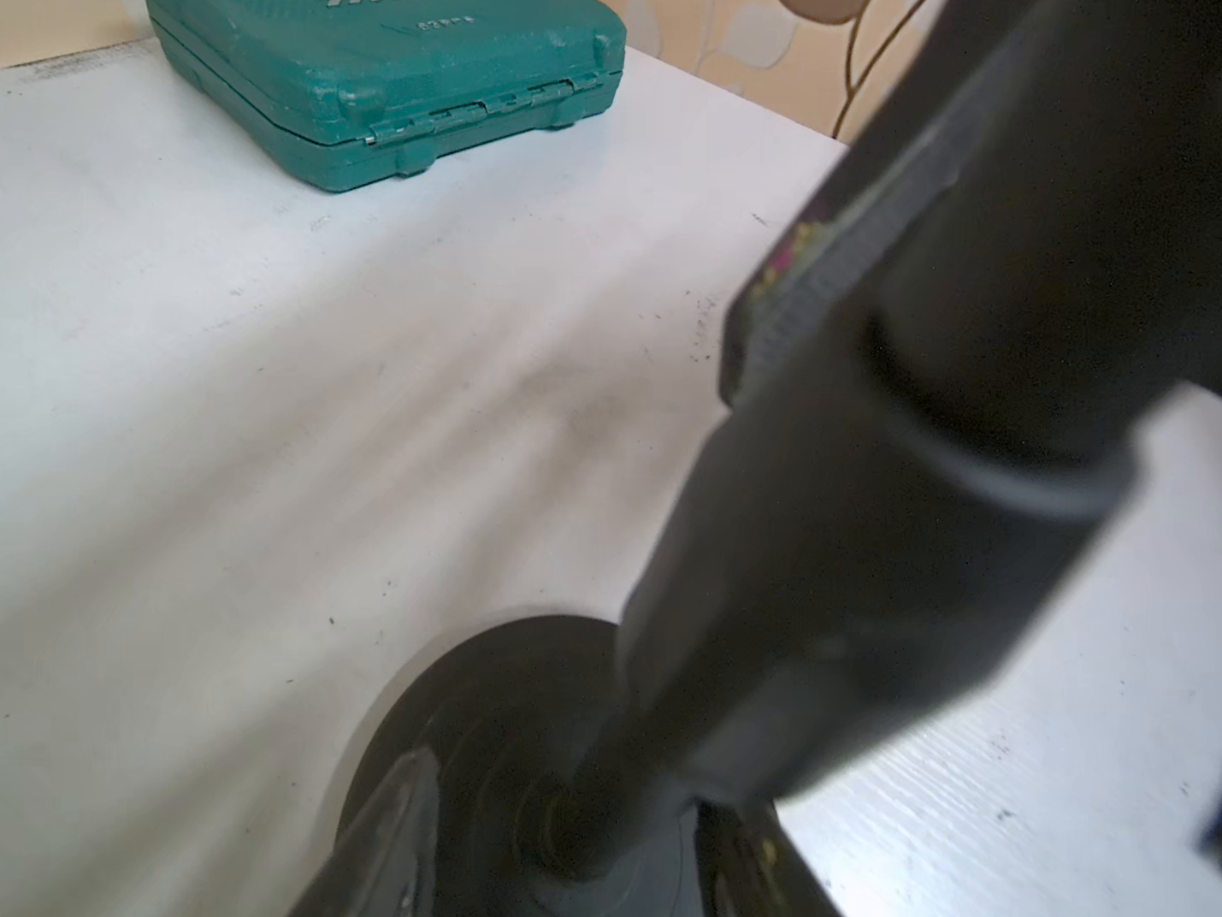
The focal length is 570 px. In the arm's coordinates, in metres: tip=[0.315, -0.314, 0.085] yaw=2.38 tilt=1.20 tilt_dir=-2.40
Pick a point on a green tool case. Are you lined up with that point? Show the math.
Green tool case: at (374, 63)
Spot straight below the gripper: (524, 862)
Error right in the picture ~ -0.096 m
Error up in the picture ~ 0.299 m
Picture right, in the arm's axes = (cos(yaw), sin(yaw)) = (cos(2.38), sin(2.38)) = (-0.724, 0.690)
Picture up, in the arm's axes = (-sin(yaw), cos(yaw)) = (-0.690, -0.724)
Move = error right * picture right + error up * picture up = -0.096 * (-0.724, 0.690) + 0.299 * (-0.690, -0.724) = (-0.137, -0.283) m
Goal = tip + move = (0.315, -0.314) + (-0.137, -0.283) = (0.178, -0.597) m
Distance to move = sqrt((-0.137)**2 + (-0.283)**2) = 0.314 m
Lined up (within 0.02 m)? 0.314 >= 0.02, so no
